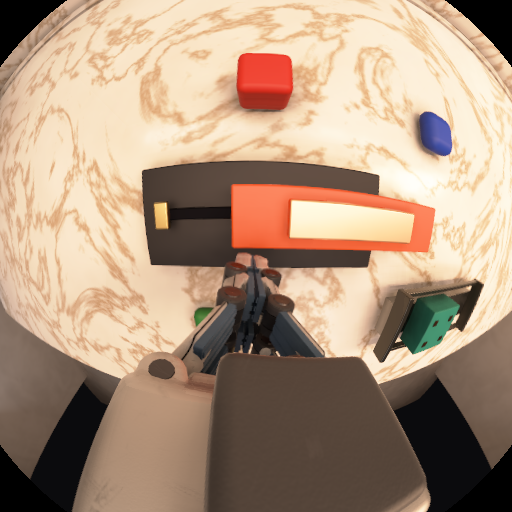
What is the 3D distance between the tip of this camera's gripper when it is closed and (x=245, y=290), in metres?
0.035

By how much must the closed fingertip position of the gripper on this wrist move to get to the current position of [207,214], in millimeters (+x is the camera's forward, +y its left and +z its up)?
(30, 39, 66)

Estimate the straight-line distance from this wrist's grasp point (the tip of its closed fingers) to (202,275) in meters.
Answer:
0.098

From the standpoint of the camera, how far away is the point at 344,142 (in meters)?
0.173

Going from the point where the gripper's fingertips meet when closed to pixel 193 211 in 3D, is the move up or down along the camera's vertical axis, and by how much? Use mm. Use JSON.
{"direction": "up", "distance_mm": 70}

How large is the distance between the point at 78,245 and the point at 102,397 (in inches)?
176.56

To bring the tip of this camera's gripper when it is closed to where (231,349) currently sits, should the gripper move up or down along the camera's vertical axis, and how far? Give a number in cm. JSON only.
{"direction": "down", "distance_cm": 2.7}

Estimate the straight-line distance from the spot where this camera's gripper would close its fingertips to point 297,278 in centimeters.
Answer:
9.9

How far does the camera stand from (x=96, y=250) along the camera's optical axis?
0.704 ft

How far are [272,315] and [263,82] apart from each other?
0.175 m

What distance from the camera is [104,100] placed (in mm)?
141

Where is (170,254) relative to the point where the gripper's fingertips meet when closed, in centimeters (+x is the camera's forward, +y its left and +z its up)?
(5.1, 8.7, 2.8)

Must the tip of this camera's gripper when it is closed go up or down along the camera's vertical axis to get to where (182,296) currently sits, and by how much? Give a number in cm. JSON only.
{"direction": "down", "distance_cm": 2.7}

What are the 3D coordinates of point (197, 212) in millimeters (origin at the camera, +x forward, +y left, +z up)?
(176, 56, 42)

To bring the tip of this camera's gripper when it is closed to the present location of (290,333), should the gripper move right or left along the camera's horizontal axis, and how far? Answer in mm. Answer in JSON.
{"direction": "right", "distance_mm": 22}

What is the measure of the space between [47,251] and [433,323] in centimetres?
66.7

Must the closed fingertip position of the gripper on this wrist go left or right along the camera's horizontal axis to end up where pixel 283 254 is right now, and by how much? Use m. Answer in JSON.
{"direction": "right", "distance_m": 0.036}

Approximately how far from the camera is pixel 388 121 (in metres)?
0.158

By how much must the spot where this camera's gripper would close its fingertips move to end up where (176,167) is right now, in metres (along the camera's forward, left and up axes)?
(0.020, 0.072, 0.115)

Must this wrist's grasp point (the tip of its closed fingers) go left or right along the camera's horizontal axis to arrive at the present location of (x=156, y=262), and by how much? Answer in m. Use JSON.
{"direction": "left", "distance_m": 0.108}
